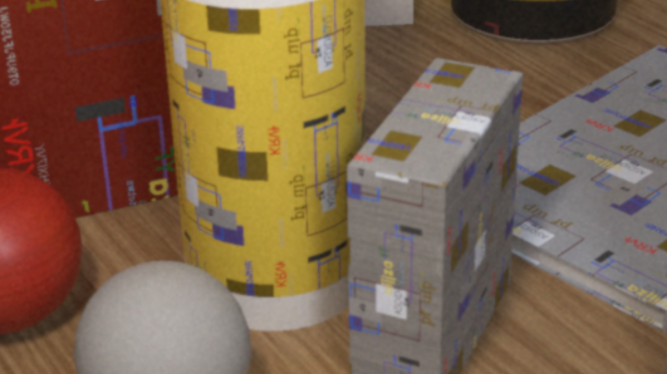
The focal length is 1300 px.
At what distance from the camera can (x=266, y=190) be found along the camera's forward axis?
0.44 meters

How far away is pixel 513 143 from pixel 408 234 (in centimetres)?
7.1

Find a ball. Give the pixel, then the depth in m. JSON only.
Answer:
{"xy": [162, 350], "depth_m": 0.388}

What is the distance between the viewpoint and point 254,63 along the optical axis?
1.349 feet

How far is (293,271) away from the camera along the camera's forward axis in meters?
0.46

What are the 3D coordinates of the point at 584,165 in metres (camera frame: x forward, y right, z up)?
(0.544, 0.103, 0.009)

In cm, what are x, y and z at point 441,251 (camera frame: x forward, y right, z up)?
(39.7, 3.3, -2.0)

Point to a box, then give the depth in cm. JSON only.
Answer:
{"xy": [431, 230], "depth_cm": 39.4}

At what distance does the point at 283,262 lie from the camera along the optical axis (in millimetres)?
453

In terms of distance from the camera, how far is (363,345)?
429mm

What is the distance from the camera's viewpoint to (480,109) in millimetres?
421

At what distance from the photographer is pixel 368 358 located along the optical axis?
16.98 inches

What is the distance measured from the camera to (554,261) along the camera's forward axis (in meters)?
0.49
